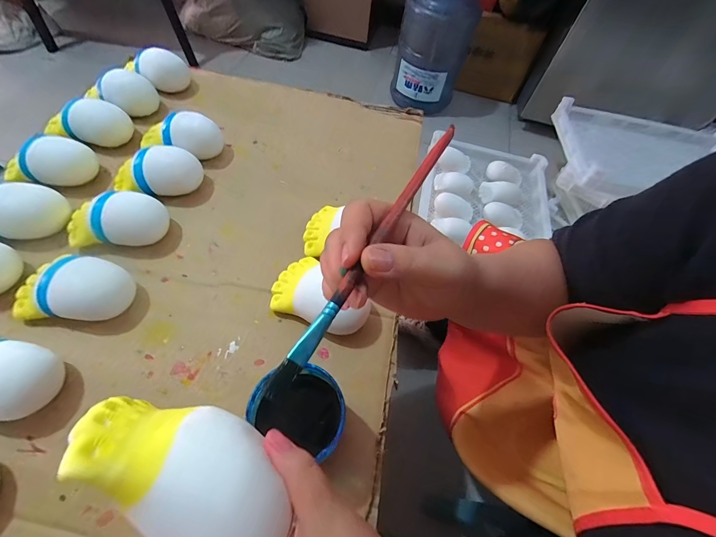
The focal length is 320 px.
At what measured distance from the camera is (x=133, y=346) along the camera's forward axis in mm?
366

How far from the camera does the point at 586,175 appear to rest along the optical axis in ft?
2.966

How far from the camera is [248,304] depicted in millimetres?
404

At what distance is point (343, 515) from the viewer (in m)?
0.174

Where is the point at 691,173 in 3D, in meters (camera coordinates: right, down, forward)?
(0.238, -0.067, 0.231)

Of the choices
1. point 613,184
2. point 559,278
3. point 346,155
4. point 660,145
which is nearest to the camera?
point 559,278

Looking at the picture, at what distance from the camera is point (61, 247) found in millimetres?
428

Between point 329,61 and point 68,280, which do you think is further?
point 329,61

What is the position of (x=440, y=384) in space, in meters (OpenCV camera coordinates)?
(0.124, 0.174, 0.484)

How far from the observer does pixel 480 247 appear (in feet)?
1.387

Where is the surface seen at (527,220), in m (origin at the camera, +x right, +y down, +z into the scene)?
(0.526, -0.151, 1.005)

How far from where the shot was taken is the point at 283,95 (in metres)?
0.626

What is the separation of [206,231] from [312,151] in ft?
0.731

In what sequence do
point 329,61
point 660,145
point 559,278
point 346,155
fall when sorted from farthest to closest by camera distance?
point 329,61 → point 660,145 → point 346,155 → point 559,278

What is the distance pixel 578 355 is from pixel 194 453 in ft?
0.995

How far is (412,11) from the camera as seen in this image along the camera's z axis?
1.063 m

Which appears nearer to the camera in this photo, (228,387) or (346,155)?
(228,387)

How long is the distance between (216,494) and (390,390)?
0.242m

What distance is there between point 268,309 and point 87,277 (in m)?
0.200

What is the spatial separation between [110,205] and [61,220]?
8.9 centimetres

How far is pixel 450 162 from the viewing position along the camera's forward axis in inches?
44.37

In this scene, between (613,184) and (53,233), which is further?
(613,184)

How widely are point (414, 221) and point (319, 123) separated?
17.80 inches
